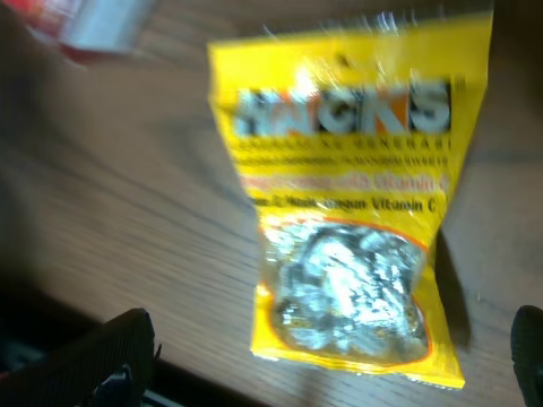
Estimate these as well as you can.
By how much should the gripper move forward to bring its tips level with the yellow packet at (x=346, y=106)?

Along the gripper's pointing direction, the yellow packet at (x=346, y=106) lies ahead of the fingertips by 6.9 centimeters.

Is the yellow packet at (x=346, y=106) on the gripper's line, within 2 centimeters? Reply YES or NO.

NO

